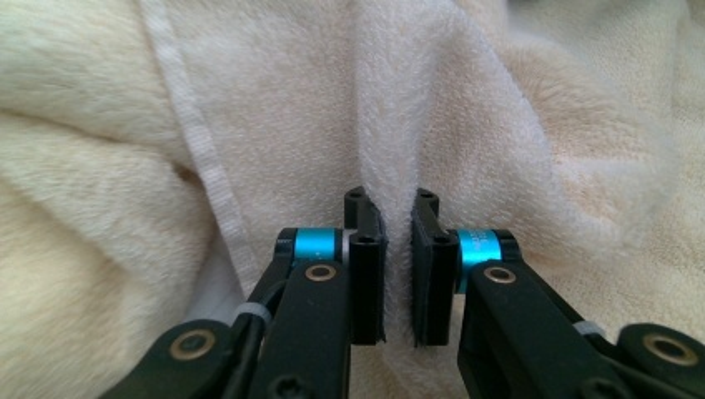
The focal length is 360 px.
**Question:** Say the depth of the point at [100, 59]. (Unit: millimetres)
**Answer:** 107 millimetres.

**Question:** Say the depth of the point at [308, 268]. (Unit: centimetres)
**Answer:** 7.1 centimetres.

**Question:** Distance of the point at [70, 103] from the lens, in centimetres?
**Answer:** 10.4 centimetres.

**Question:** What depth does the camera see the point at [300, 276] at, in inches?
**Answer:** 2.7 inches.

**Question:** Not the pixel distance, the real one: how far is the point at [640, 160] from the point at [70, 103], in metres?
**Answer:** 0.186 metres.

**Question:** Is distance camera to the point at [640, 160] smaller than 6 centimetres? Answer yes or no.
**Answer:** No.

